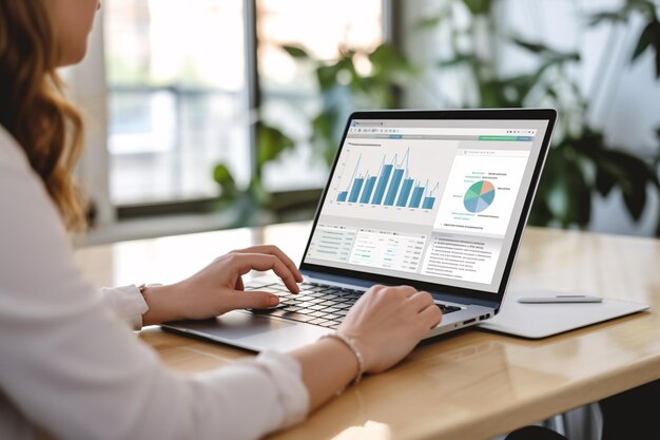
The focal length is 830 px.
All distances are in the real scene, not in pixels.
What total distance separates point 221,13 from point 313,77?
48 centimetres

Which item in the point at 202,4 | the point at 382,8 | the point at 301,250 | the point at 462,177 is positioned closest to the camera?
the point at 462,177

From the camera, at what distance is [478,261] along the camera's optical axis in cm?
105

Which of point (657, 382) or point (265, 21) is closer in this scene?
point (657, 382)

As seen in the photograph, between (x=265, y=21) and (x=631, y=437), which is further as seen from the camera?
(x=265, y=21)

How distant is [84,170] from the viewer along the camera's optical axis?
2.98 m

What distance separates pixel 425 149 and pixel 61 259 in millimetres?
667

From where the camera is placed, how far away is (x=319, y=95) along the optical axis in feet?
11.1

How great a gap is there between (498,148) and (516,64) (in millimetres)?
2986

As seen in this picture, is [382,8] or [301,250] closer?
[301,250]

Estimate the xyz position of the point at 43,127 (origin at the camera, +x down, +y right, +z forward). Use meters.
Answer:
(-0.08, -0.25, 0.73)

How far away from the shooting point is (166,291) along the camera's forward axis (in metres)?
1.06

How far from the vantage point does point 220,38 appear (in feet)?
11.4

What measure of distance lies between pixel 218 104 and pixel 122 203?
592mm

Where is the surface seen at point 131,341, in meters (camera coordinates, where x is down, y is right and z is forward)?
(0.09, -0.15, 0.64)

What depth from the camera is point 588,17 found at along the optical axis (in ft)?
10.1

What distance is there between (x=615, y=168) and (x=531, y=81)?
0.45 m

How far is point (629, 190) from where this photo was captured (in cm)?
302

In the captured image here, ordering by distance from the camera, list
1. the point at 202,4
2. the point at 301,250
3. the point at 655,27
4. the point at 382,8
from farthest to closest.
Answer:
the point at 382,8 > the point at 202,4 > the point at 655,27 > the point at 301,250

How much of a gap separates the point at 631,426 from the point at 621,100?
93.1 inches

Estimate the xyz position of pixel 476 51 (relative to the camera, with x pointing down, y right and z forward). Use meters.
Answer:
(-0.81, 0.70, 4.00)

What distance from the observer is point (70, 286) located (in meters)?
0.61

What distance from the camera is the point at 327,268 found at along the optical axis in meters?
1.23
